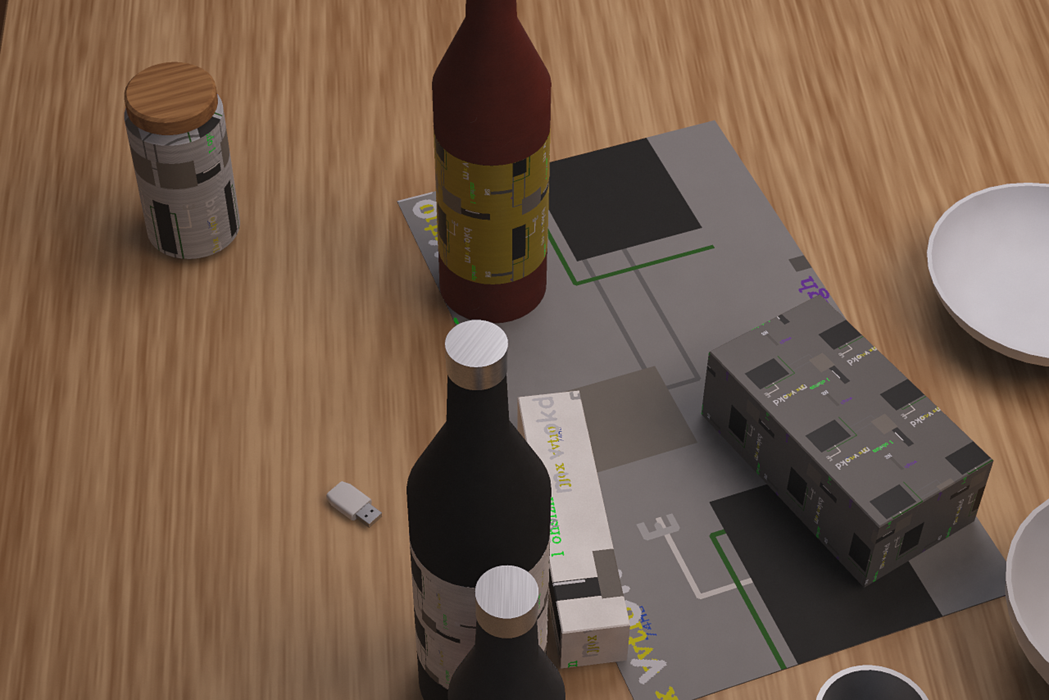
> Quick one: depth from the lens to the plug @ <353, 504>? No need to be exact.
1.2 m.
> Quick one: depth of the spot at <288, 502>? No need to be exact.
1.2 m.
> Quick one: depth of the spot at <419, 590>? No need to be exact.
1.0 m.
